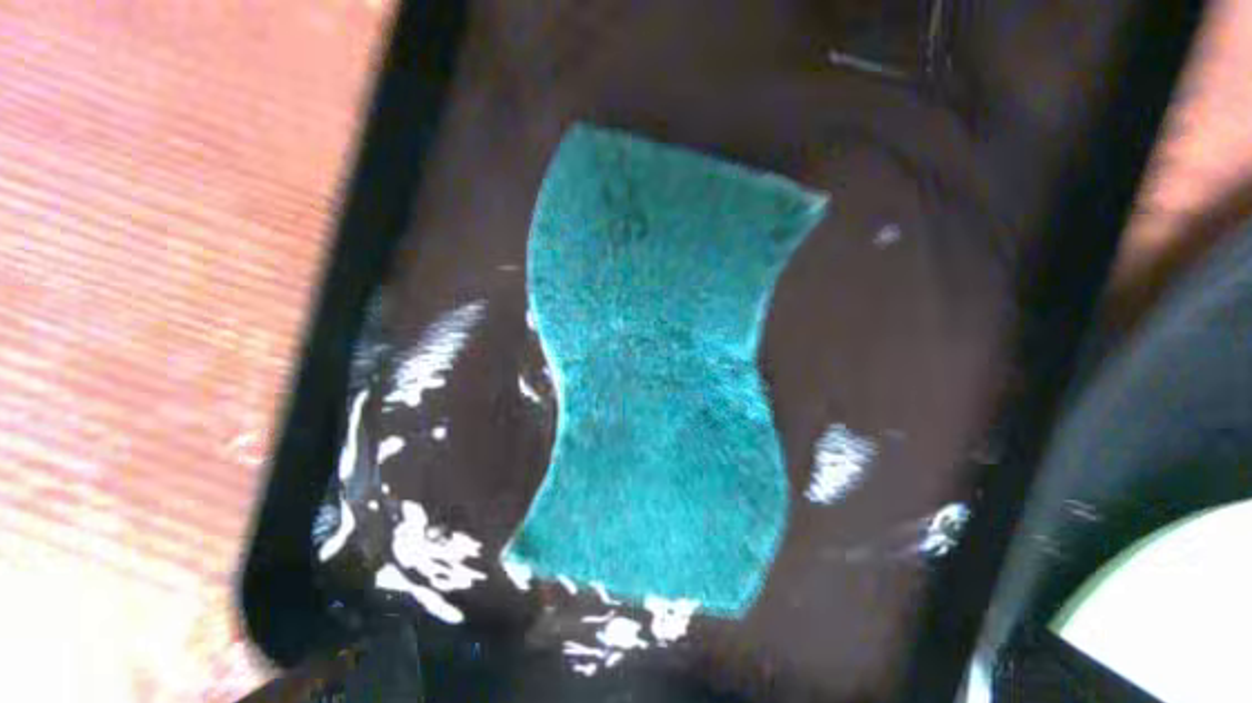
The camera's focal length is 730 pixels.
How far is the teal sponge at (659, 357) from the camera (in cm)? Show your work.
Real span ≈ 13.2 cm
Edges: (628, 598), (686, 151)
Span in pixels = √((686 - 628)² + (598 - 151)²) = 451 px
Distance from the camera = focal length · real span / span in pixels = 730 · 13.2 / 451 = 21.4 cm
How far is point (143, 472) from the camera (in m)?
0.209
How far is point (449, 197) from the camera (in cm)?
20.3
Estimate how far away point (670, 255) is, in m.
0.206
